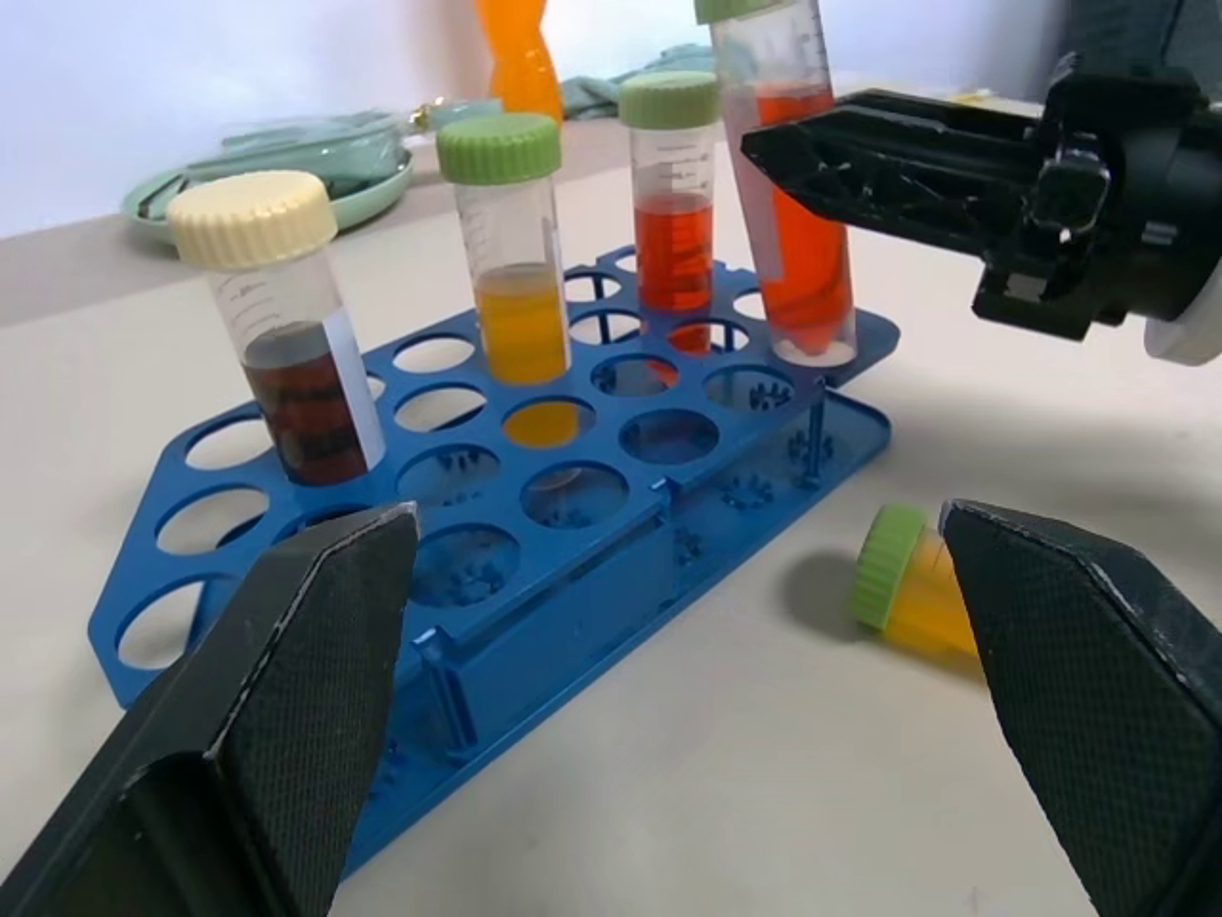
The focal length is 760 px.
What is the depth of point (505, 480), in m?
0.20
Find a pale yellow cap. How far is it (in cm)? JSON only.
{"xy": [249, 220], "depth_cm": 15.8}
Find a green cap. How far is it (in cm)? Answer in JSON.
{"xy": [493, 148], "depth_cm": 19.2}
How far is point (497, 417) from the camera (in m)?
0.22
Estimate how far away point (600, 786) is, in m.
0.17
